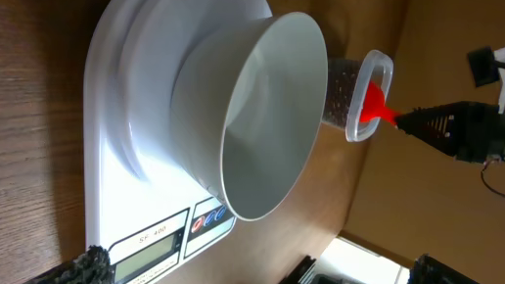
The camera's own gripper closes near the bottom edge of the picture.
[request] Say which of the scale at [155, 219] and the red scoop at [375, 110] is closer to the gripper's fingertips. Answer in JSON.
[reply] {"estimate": "scale"}
